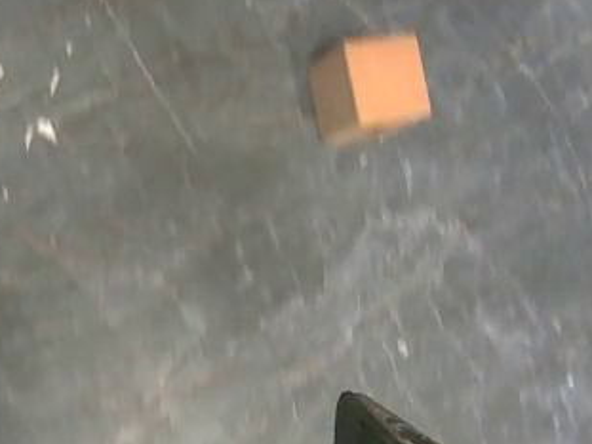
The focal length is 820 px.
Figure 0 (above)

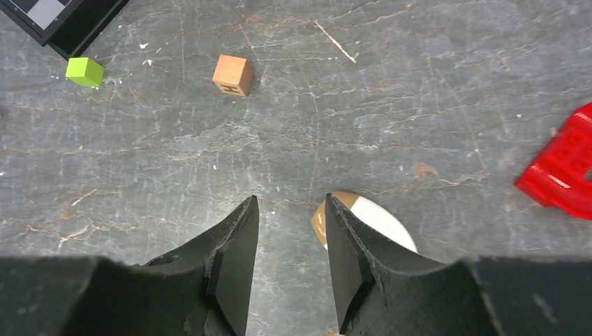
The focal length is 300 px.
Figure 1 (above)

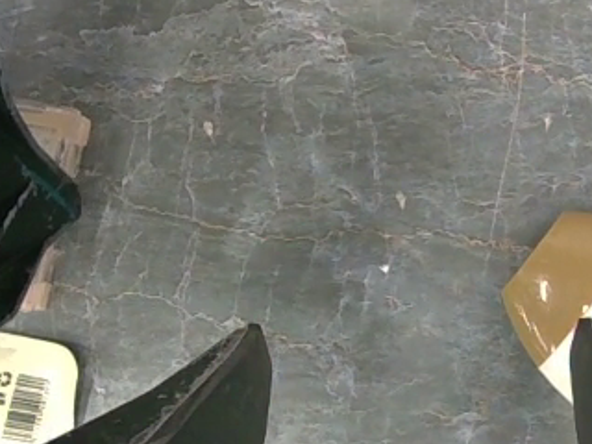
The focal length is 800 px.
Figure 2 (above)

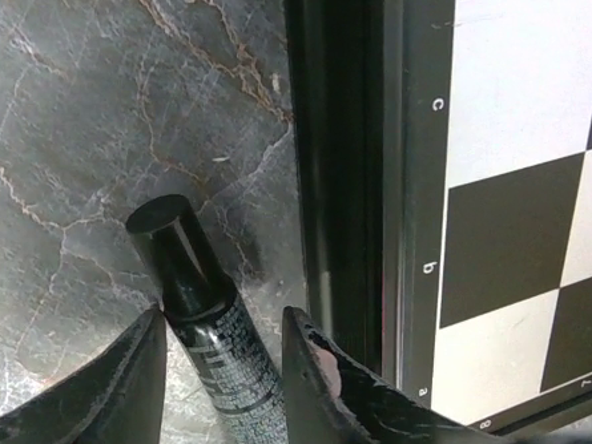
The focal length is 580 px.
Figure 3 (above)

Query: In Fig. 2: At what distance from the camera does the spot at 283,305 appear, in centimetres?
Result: 27.7 cm or so.
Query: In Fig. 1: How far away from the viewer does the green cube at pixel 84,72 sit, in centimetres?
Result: It's 34.0 cm away.
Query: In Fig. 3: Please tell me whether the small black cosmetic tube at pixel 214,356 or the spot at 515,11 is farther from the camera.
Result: That would be the small black cosmetic tube at pixel 214,356.
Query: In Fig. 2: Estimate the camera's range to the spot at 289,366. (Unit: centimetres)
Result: I'd estimate 27.4 cm.
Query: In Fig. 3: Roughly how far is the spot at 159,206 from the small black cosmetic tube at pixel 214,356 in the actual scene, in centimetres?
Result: Just about 3.9 cm.
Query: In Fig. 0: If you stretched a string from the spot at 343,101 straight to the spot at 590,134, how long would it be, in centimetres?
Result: Straight line: 12.9 cm.
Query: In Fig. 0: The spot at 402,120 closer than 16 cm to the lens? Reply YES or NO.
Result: NO
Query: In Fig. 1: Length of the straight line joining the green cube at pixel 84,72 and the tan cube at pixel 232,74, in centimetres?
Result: It's about 18.0 cm.
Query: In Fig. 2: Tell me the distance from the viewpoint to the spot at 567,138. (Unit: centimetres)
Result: Maybe 26.7 cm.
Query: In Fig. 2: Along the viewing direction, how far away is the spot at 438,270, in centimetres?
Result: It's about 26.9 cm away.
